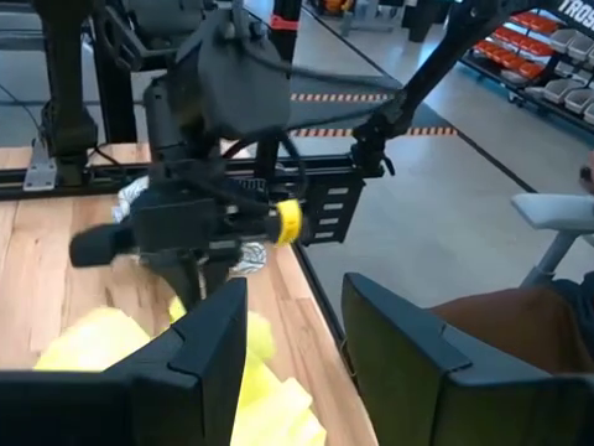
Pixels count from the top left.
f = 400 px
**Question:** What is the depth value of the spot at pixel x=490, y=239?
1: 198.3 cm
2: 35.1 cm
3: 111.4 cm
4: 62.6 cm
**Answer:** 1

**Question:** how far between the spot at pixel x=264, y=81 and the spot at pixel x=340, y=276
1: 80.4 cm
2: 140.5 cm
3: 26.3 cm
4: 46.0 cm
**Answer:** 2

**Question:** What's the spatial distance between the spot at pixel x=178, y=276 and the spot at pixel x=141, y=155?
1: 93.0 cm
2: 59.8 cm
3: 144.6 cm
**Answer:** 2

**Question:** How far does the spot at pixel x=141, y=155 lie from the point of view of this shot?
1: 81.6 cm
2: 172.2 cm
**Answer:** 1

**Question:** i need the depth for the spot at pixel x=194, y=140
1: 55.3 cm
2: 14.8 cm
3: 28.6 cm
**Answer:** 3

